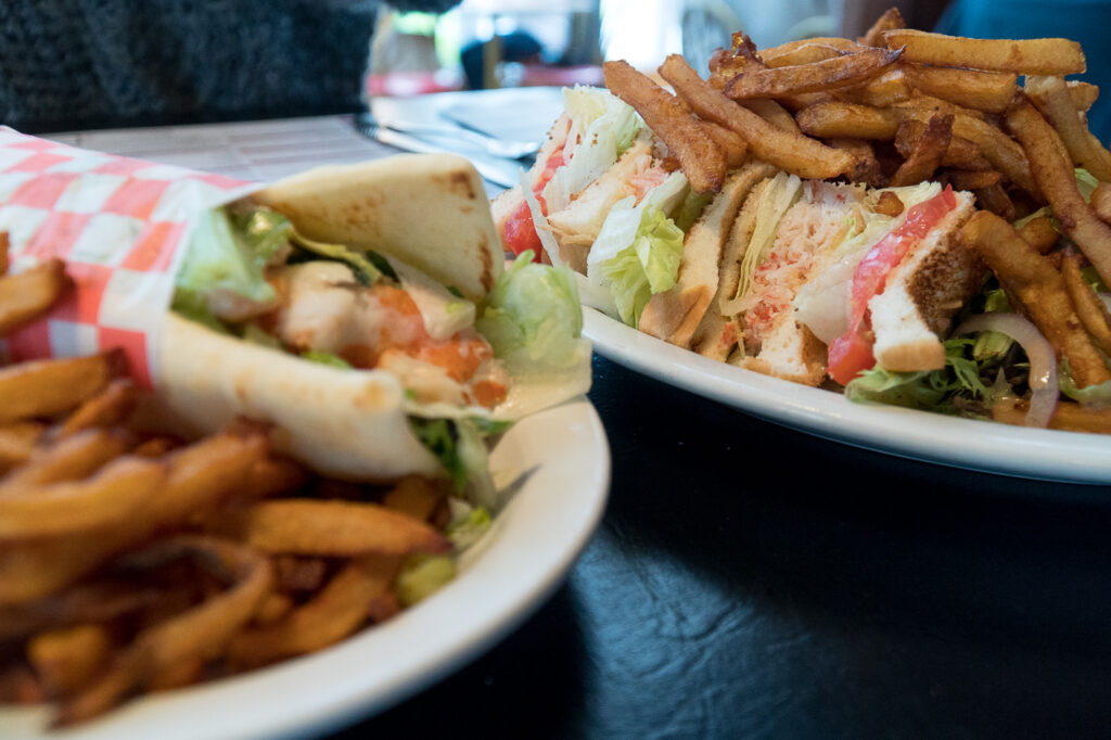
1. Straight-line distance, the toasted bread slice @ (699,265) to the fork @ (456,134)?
Somewhere around 311 millimetres.
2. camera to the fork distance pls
Estimated at 614 millimetres.
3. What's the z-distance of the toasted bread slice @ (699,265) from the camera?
Roughly 340 millimetres.
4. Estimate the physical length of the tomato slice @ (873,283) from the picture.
Roughly 64 millimetres.
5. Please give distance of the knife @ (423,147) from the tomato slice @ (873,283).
I'd say 326 millimetres.
